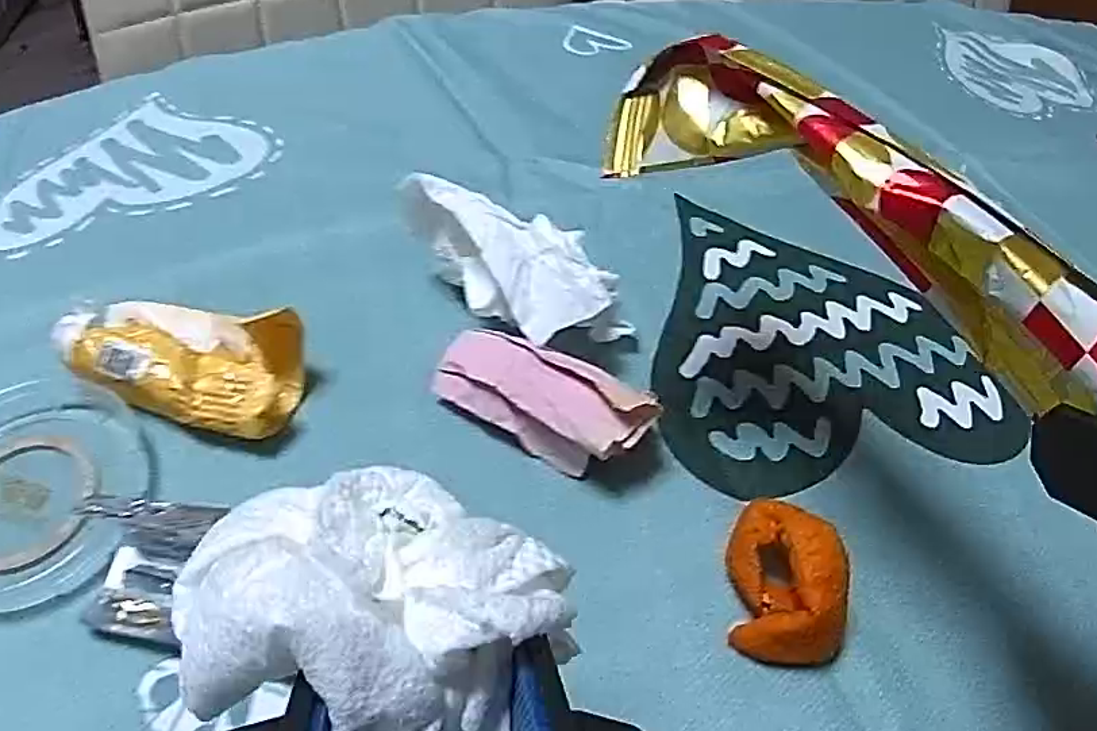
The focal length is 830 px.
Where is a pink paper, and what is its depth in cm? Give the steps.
Position in the image: (564, 411)
Endpoints: (521, 442), (565, 355)
Apparent span = sqrt((565 - 521)^2 + (442 - 355)^2) = 97 px
Actual span: about 2.8 cm
Depth = focal length * actual span / apparent span = 830 * 2.8 / 97 = 24.0 cm
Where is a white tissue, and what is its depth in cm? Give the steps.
Position in the image: (361, 581)
Endpoints: (188, 561), (509, 652)
Apparent span = sqrt((509 - 188)^2 + (652 - 561)^2) = 334 px
Actual span: about 4.7 cm
Depth = focal length * actual span / apparent span = 830 * 4.7 / 334 = 11.7 cm
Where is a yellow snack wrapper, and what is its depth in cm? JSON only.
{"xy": [196, 368], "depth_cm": 25.0}
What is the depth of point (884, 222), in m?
0.137
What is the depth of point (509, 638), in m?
0.110
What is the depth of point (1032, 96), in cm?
41.8
